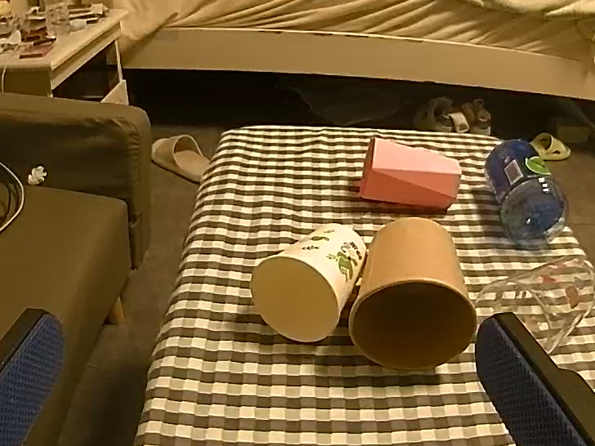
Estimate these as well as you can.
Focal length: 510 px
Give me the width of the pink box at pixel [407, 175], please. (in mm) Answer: My estimate is 59 millimetres.
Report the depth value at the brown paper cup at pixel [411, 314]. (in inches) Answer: The camera is 14.3 inches from the brown paper cup at pixel [411, 314].
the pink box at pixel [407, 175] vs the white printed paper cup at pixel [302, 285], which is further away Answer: I think the pink box.
